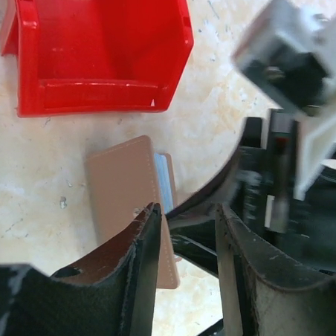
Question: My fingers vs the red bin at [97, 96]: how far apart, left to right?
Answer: 67 millimeters to the left.

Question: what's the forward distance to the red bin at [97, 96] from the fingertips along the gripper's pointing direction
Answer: Approximately 112 millimeters.

